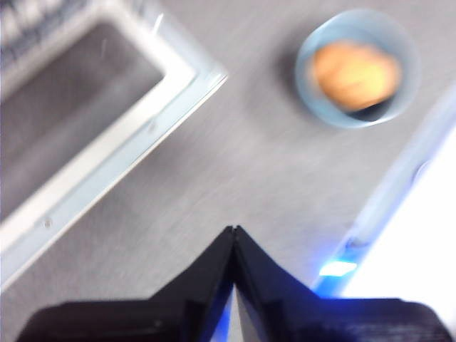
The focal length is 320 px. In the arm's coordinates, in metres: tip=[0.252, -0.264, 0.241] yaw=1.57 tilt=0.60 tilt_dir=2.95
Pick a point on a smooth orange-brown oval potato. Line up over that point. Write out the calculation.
Smooth orange-brown oval potato: at (357, 75)
Going straight down, the gripper lands at: (207, 247)
Gap right in the picture ~ 0.153 m
Gap up in the picture ~ 0.178 m
Picture right, in the arm's axes = (cos(yaw), sin(yaw)) = (cos(1.57), sin(1.57)) = (0.001, 1.000)
Picture up, in the arm's axes = (-sin(yaw), cos(yaw)) = (-1.000, 0.001)
Move = gap right * picture right + gap up * picture up = 0.153 * (0.001, 1.000) + 0.178 * (-1.000, 0.001) = (-0.178, 0.153) m
Target = tip + move = (0.252, -0.264) + (-0.178, 0.153) = (0.074, -0.111) m
Distance to move = sqrt((-0.178)**2 + 0.153**2) = 0.235 m
Lined up before moving (within 0.02 m)? 0.235 >= 0.02, so no
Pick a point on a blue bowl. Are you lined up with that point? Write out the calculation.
Blue bowl: at (365, 26)
Going straight down, the gripper lands at: (207, 247)
Gap right in the picture ~ 0.193 m
Gap up in the picture ~ 0.271 m
Picture right, in the arm's axes = (cos(yaw), sin(yaw)) = (cos(1.57), sin(1.57)) = (0.001, 1.000)
Picture up, in the arm's axes = (-sin(yaw), cos(yaw)) = (-1.000, 0.001)
Move = gap right * picture right + gap up * picture up = 0.193 * (0.001, 1.000) + 0.271 * (-1.000, 0.001) = (-0.271, 0.193) m
Target = tip + move = (0.252, -0.264) + (-0.271, 0.193) = (-0.019, -0.071) m
Distance to move = sqrt((-0.271)**2 + 0.193**2) = 0.333 m
Lined up (within 0.02 m)? 0.333 >= 0.02, so no
